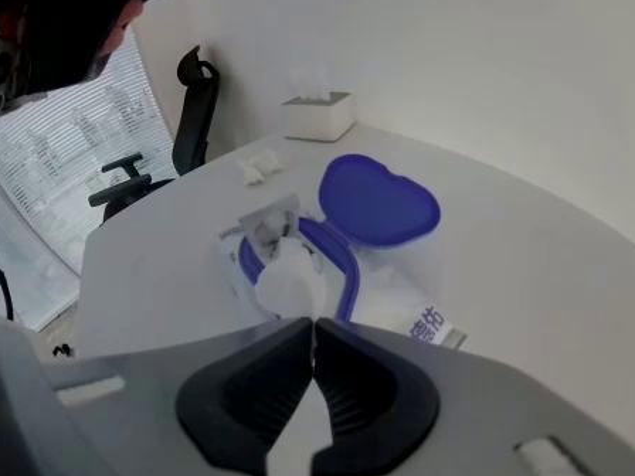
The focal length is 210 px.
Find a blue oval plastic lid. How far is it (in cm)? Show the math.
Location: (376, 208)
Opposite edges: (323, 179), (424, 234)
Apparent span = √((424 − 323)² + (234 − 179)²) = 115 px
Physical span ≈ 9.7 cm
Distance = focal length × physical span ÷ apparent span = 210 × 9.7 ÷ 115 = 17.7 cm
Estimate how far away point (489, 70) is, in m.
0.225
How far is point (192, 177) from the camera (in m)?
0.348
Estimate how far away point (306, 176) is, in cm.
31.3
